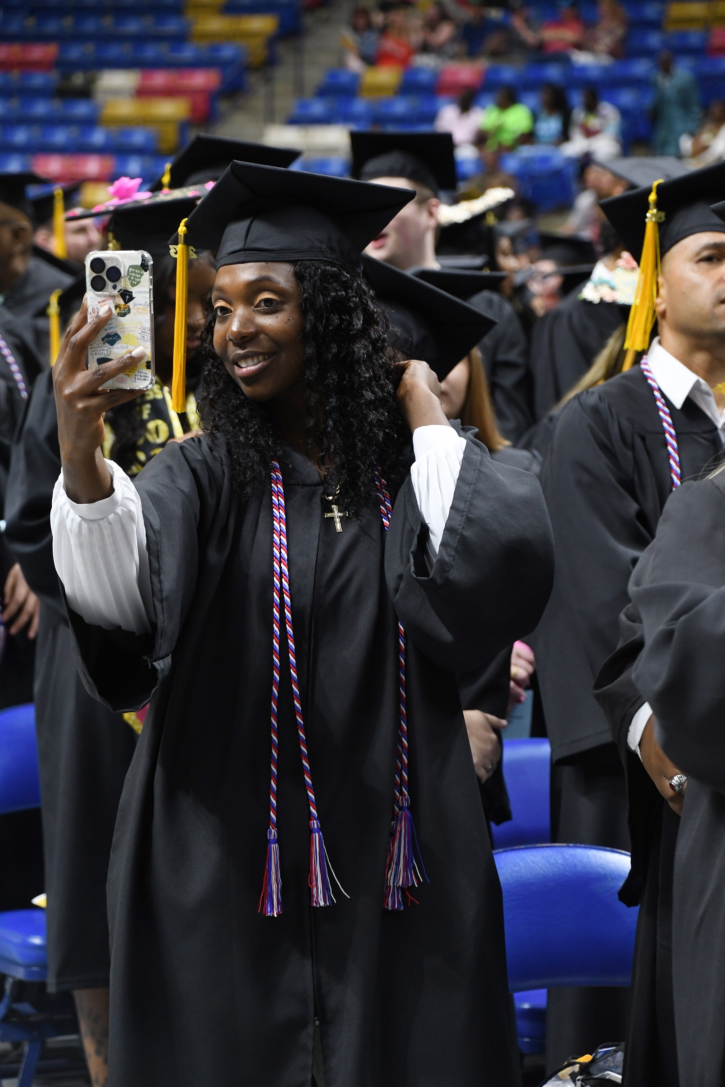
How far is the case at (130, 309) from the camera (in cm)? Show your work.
Opposite edges: (118, 250), (121, 389)
Actual size ≈ 15.3 cm
Size in pixels = √((121 - 118)² + (389 - 250)²) = 139 px
Focal length ≈ 4060 px
Distance = focal length × actual size / size in pixels = 4060 × 15.3 / 139 = 446.9 cm
